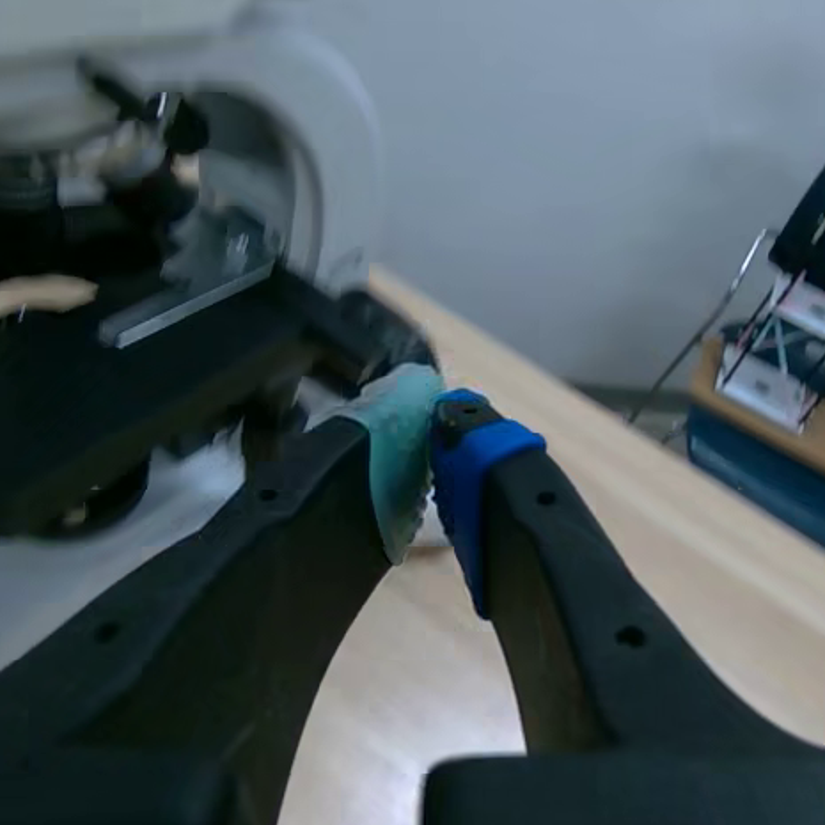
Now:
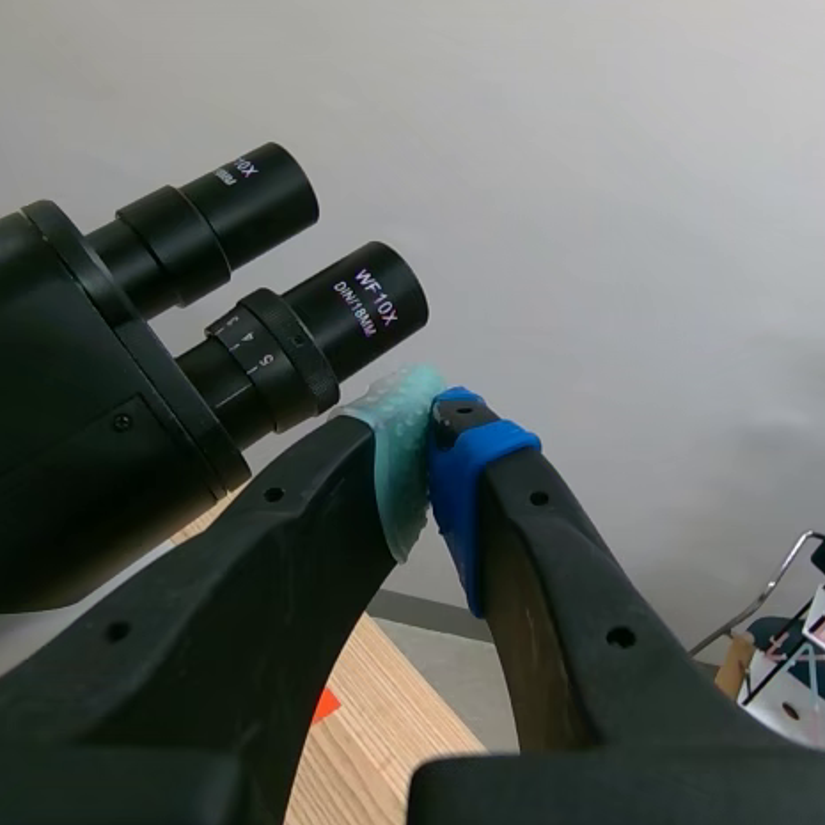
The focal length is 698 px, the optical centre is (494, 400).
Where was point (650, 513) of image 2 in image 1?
[615, 248]
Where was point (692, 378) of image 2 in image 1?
[644, 100]
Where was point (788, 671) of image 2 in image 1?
[758, 354]
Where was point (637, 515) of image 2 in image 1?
[604, 252]
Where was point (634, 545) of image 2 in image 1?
[603, 283]
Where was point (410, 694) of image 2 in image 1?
[468, 339]
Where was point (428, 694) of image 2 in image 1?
[483, 339]
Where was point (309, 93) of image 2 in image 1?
out of view
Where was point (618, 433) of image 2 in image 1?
[578, 170]
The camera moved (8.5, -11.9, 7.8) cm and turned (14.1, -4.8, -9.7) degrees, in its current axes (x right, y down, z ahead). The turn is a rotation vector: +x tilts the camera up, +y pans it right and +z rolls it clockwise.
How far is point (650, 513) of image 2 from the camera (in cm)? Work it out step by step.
Match in image 1: (615, 248)
Lens distortion: small
With the camera's turn undone = (615, 248) rotated by (-14.1, 4.8, 9.7) degrees = (683, 448)
Shift in y = 448 - 513 = -65 px
Pixels from centre = 448 - 400 = 48 px
Depth = (focal length · move down - pixels from centre · move ahead) / shift = (698 · (-11.9) - 48 · 7.8) / (-65) = (-8306.2 - 374.4) / (-65) = -8680.6 / (-65) = 133.5 cm
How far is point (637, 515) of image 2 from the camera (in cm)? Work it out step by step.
Match in image 1: (604, 252)
Lens distortion: small
With the camera's turn undone = (604, 252) rotated by (-14.1, 4.8, 9.7) degrees = (671, 450)
Shift in y = 450 - 515 = -65 px
Pixels from centre = 450 - 400 = 50 px
Depth = (focal length · move down - pixels from centre · move ahead) / shift = (698 · (-11.9) - 50 · 7.8) / (-65) = (-8306.2 - 390) / (-65) = -8696.2 / (-65) = 133.8 cm
